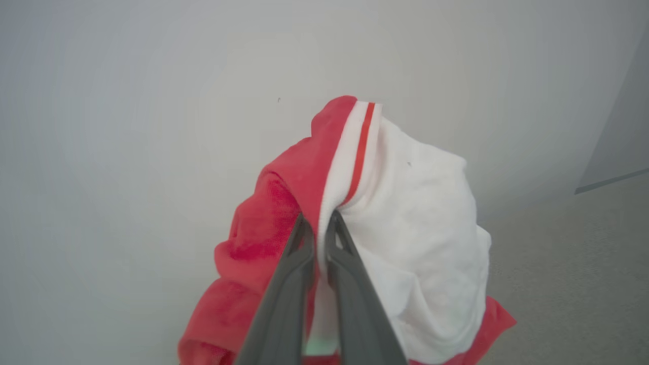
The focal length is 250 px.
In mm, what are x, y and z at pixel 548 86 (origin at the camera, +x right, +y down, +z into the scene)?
(485, -190, 512)

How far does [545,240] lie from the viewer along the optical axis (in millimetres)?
429

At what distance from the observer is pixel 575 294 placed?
352mm

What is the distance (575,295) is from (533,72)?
16.43 inches

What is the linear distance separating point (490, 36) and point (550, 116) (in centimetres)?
28.9

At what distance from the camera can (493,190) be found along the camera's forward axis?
684 mm

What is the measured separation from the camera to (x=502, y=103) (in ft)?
1.71

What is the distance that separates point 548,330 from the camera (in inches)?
12.99

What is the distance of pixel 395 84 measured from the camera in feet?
1.51

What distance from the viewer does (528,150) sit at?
61.5 centimetres

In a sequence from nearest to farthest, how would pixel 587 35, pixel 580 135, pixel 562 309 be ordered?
1. pixel 562 309
2. pixel 587 35
3. pixel 580 135

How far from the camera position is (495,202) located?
712mm

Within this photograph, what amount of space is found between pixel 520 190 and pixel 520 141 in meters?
0.19

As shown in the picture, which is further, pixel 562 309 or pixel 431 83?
pixel 431 83

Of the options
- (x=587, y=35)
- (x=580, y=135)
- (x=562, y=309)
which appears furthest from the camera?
(x=580, y=135)

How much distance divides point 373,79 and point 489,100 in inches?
10.50

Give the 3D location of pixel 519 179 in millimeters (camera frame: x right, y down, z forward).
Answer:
(546, 12, 676)

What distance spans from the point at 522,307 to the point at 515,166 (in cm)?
41.5

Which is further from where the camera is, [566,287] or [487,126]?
[487,126]

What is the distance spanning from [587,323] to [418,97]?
0.44 metres

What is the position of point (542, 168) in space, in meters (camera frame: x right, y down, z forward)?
(0.604, -0.020, 0.661)

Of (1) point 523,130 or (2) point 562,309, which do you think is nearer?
(2) point 562,309

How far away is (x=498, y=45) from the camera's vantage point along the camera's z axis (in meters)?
0.45
